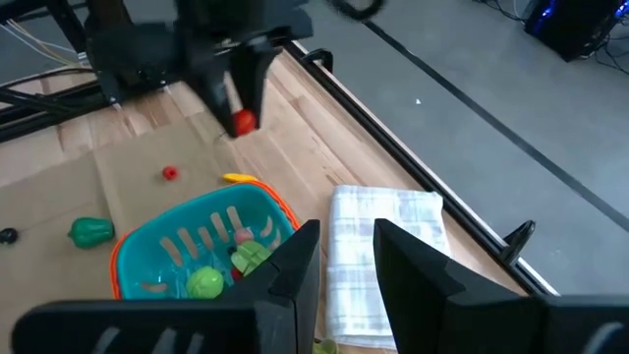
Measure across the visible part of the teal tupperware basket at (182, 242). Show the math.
Physical size ≈ 24.6 cm
Edges: (112, 285), (288, 208)
Size in pixels = sqrt((288 - 112)^2 + (285 - 208)^2) = 192 px
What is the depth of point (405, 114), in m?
2.062
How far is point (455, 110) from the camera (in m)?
2.108
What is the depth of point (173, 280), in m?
0.488
